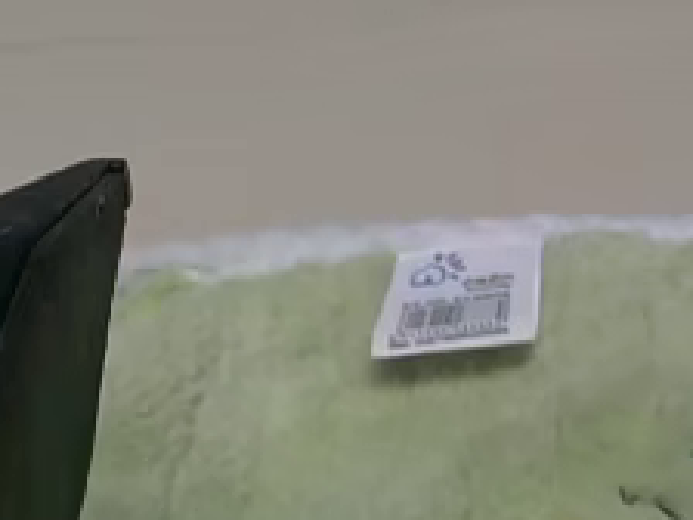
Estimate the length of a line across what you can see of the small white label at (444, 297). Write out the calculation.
Actual size ≈ 2.5 cm
Edges: (382, 305), (539, 287)
Size in pixels = √((539 - 382)² + (305 - 287)²) = 158 px
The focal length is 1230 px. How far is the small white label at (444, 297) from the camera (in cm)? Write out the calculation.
Distance from the camera = focal length · actual size / size in pixels = 1230 · 2.5 / 158 = 19.5 cm
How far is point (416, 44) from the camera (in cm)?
39.9
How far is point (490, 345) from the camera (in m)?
0.183
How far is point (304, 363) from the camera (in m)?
0.192
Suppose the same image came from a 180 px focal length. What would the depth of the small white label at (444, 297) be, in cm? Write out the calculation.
Distance from the camera = focal length · actual size / size in pixels = 180 · 2.5 / 158 = 2.8 cm
